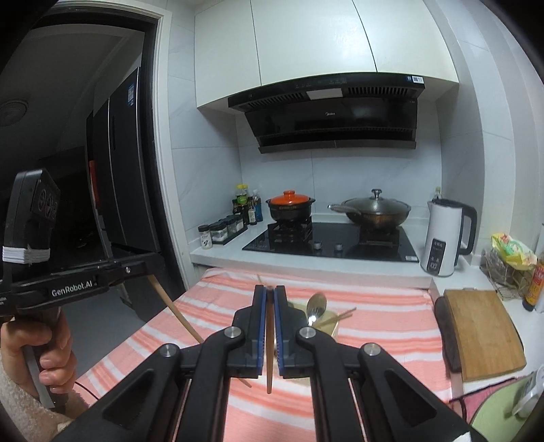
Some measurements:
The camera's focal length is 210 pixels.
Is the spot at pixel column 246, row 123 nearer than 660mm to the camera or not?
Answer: nope
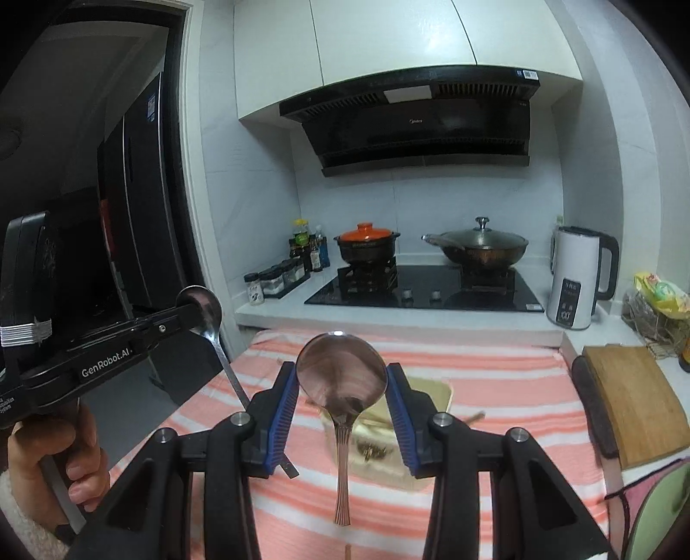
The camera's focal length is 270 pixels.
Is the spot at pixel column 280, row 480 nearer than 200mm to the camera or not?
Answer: nope
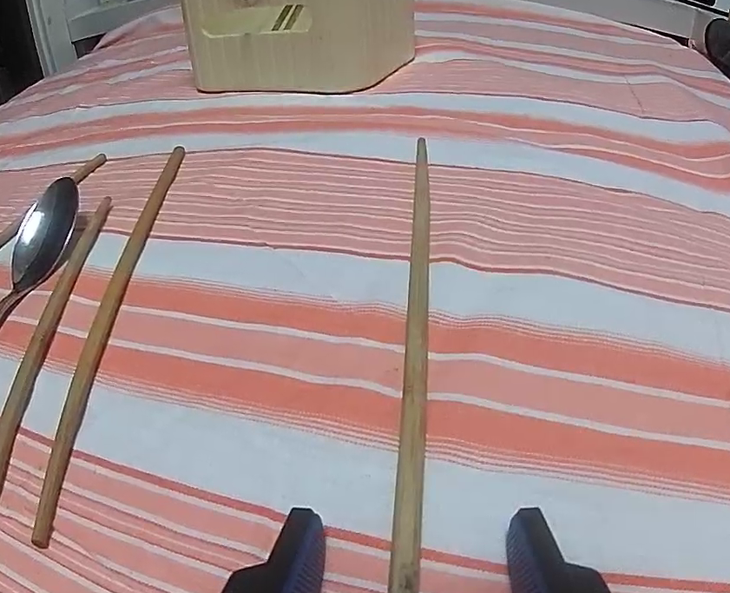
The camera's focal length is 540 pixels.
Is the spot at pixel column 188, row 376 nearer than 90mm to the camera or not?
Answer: nope
